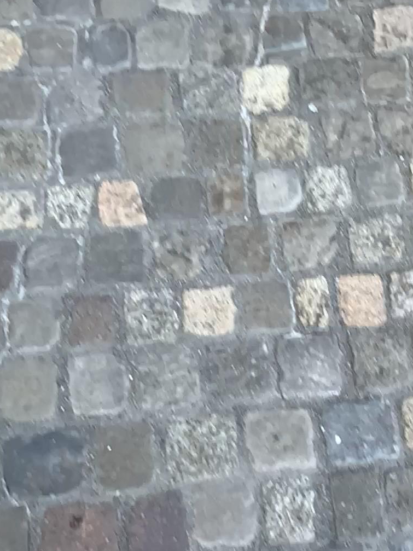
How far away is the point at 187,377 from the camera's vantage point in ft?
4.29

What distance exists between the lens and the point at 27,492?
1.24m

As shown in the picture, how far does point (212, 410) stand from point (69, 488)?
0.23 m

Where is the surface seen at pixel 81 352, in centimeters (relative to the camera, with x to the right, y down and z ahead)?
(-19, 12, 133)

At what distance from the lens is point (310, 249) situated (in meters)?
1.40

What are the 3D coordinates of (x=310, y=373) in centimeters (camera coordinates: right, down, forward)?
(16, 15, 130)

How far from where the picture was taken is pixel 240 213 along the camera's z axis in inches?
56.2

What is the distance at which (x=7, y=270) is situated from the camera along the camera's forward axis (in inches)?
54.5

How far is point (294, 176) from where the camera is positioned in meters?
1.46

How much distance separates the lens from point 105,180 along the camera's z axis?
1.46m

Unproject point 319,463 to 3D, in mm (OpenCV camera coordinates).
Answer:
(163, 273, 1243)

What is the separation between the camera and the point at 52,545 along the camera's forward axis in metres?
1.20

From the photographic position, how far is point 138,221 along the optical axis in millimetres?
1423
